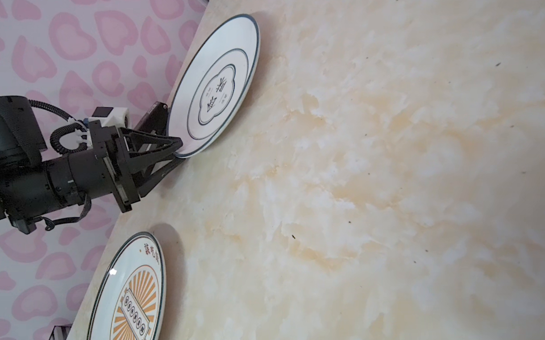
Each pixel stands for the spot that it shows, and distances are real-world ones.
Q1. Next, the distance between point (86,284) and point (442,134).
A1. ~694 millimeters

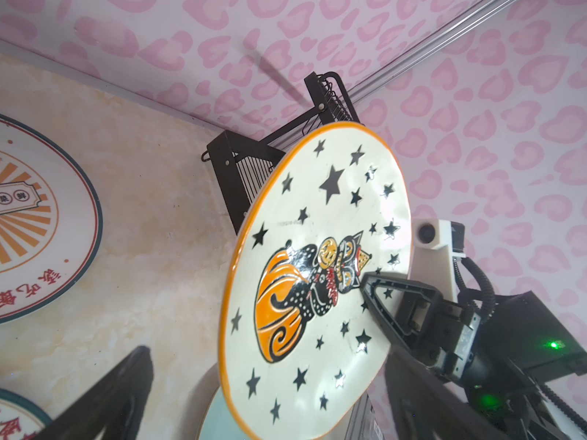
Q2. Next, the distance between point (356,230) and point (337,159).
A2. ~68 millimeters

